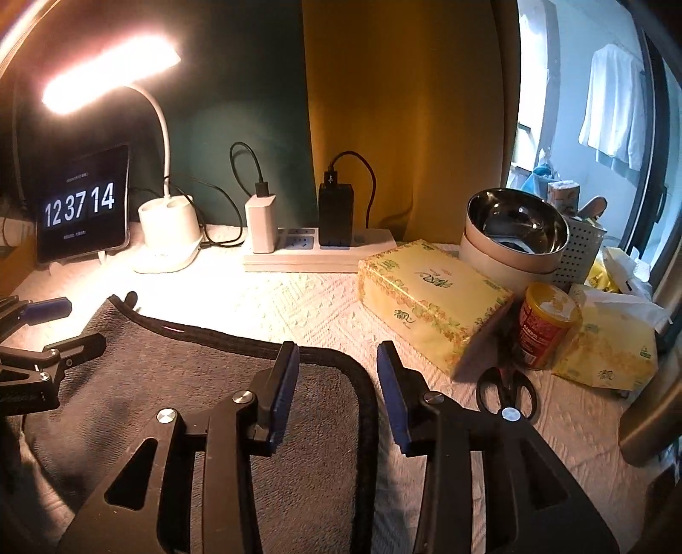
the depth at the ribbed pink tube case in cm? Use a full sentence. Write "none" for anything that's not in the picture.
none
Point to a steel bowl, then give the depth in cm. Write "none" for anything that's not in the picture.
516,230, 23.5 centimeters
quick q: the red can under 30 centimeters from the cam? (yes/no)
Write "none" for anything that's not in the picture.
Yes
